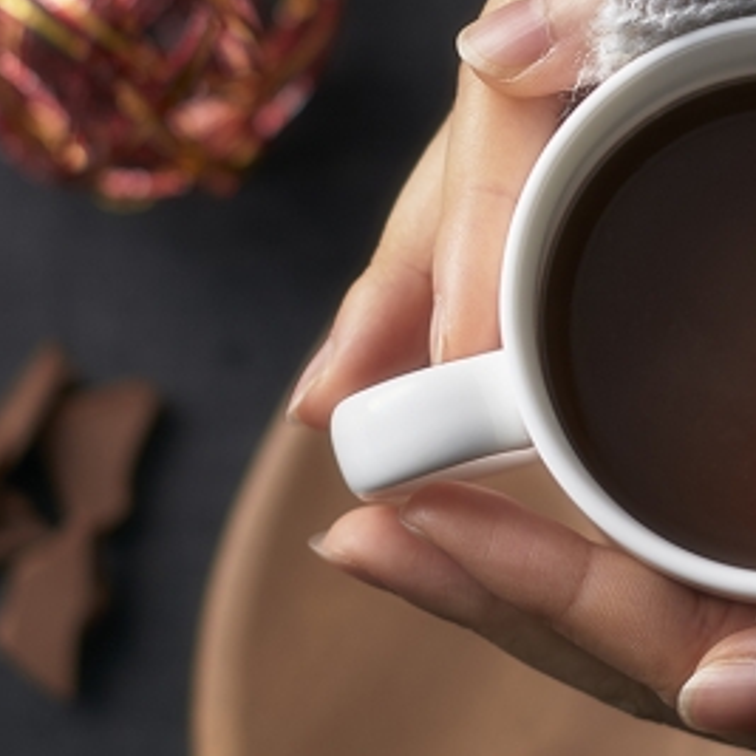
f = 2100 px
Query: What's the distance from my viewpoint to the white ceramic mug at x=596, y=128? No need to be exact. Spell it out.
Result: Twenty-nine centimetres
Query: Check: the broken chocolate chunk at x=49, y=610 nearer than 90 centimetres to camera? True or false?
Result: True
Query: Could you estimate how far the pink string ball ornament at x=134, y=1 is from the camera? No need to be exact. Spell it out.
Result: Forty centimetres
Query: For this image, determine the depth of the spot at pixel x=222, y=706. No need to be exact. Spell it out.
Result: Thirty-six centimetres
